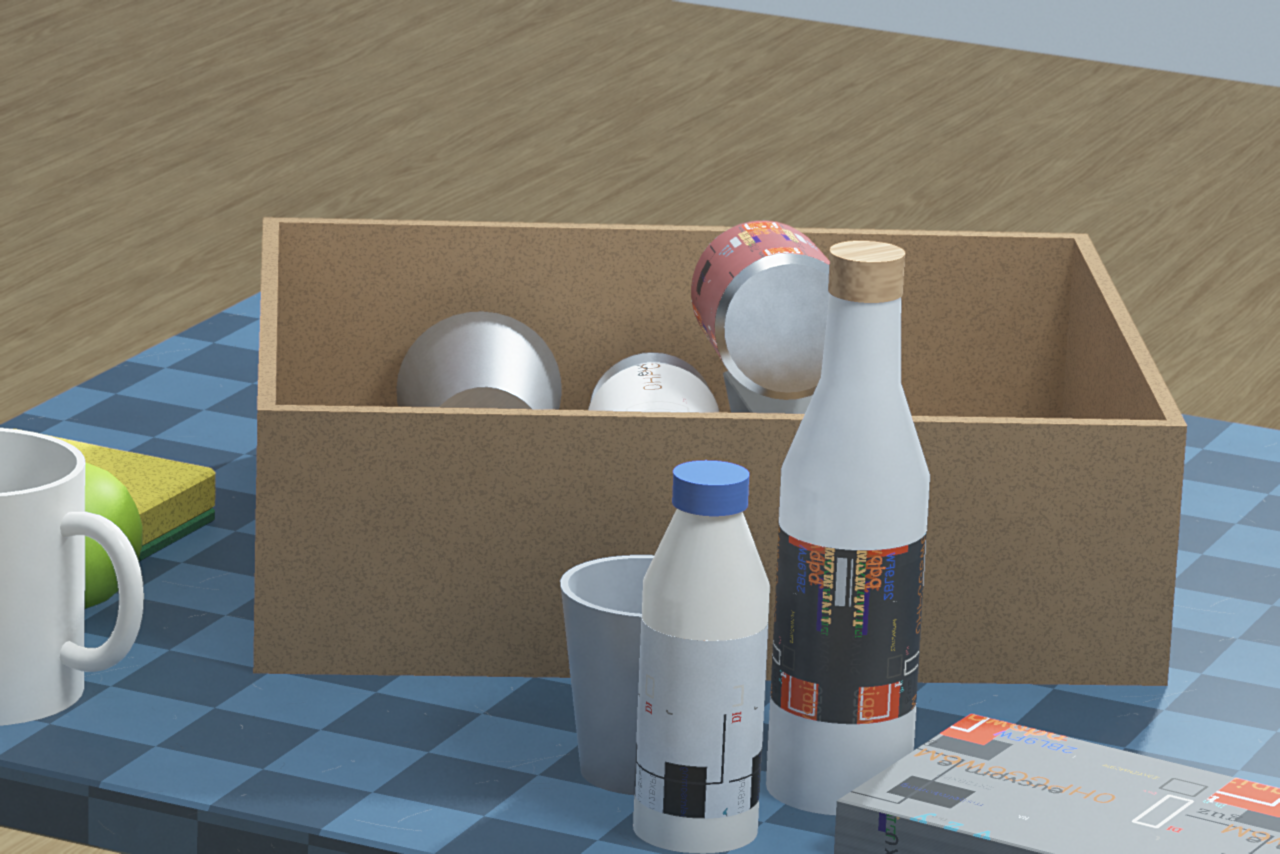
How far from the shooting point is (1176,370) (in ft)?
18.284

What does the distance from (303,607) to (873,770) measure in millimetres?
277

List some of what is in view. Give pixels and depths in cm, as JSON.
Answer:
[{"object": "mug", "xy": [52, 578], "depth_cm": 214.7}]

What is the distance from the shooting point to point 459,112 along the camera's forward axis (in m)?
6.508

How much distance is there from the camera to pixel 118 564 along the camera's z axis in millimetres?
2136

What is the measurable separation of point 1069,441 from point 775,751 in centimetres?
21.1

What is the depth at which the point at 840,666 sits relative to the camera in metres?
2.073

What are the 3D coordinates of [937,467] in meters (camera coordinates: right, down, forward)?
(0.128, 0.017, 2.211)

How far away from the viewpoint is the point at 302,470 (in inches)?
86.38

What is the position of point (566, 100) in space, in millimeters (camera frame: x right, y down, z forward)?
(-94, -419, 6586)

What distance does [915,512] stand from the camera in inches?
81.32

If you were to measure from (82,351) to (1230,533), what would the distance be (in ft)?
10.389

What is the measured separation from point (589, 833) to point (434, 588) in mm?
189

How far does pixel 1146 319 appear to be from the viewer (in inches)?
226.48

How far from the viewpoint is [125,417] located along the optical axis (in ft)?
8.374

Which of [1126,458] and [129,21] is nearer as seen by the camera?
[1126,458]

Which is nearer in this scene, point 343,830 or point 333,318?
point 343,830
